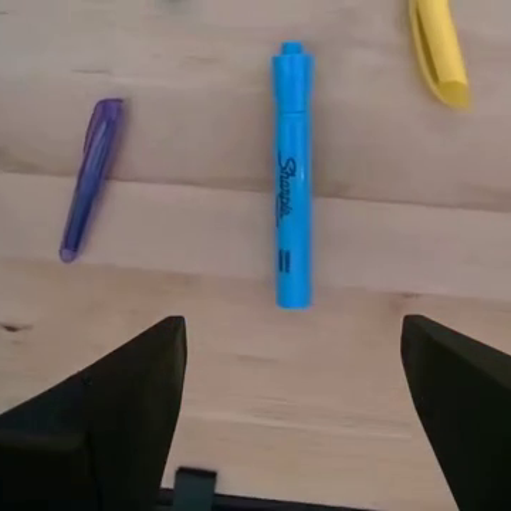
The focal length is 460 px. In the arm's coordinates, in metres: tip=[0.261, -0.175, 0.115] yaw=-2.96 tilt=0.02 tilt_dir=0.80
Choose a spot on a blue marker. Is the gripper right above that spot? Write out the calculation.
Blue marker: at (290, 173)
Going straight down, the gripper lands at: (283, 216)
Gap right in the image ≈ 0.002 m
Gap up in the image ≈ 0.019 m
Image right, in the arm's axes = (cos(yaw), sin(yaw)) = (cos(-2.96), sin(-2.96)) = (-0.984, -0.181)
Image up, in the arm's axes = (-sin(yaw), cos(yaw)) = (0.181, -0.984)
Move = gap right × image right + gap up × image up = 0.002 × (-0.984, -0.181) + 0.019 × (0.181, -0.984) = (0.001, -0.019) m
Goal = tip + move = (0.261, -0.175) + (0.001, -0.019) = (0.262, -0.194) m
Distance to move = √(0.001² + (-0.019)²) = 0.019 m
Lined up (within 0.02 m)? 0.019 < 0.02, so yes
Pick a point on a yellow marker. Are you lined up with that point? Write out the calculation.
Yellow marker: at (439, 51)
Going straight down, the gripper lands at: (283, 216)
Gap right in the image ≈ 0.065 m
Gap up in the image ≈ 0.070 m
Image right, in the arm's axes = (cos(yaw), sin(yaw)) = (cos(-2.96), sin(-2.96)) = (-0.984, -0.181)
Image up, in the arm's axes = (-sin(yaw), cos(yaw)) = (0.181, -0.984)
Move = gap right × image right + gap up × image up = 0.065 × (-0.984, -0.181) + 0.070 × (0.181, -0.984) = (-0.051, -0.081) m
Goal = tip + move = (0.261, -0.175) + (-0.051, -0.081) = (0.210, -0.256) m
Distance to move = √((-0.051)² + (-0.081)²) = 0.096 m
Lined up (within 0.02 m)? 0.096 ≥ 0.02, so no
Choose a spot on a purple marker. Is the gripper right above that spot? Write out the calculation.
Purple marker: at (90, 179)
Going straight down, the gripper lands at: (283, 216)
Gap right in the image ≈ -0.094 m
Gap up in the image ≈ 0.014 m
Image right, in the arm's axes = (cos(yaw), sin(yaw)) = (cos(-2.96), sin(-2.96)) = (-0.984, -0.181)
Image up, in the arm's axes = (-sin(yaw), cos(yaw)) = (0.181, -0.984)
Move = gap right × image right + gap up × image up = -0.094 × (-0.984, -0.181) + 0.014 × (0.181, -0.984) = (0.095, 0.003) m
Goal = tip + move = (0.261, -0.175) + (0.095, 0.003) = (0.356, -0.172) m
Distance to move = √(0.095² + 0.003²) = 0.095 m
Lined up (within 0.02 m)? 0.095 ≥ 0.02, so no
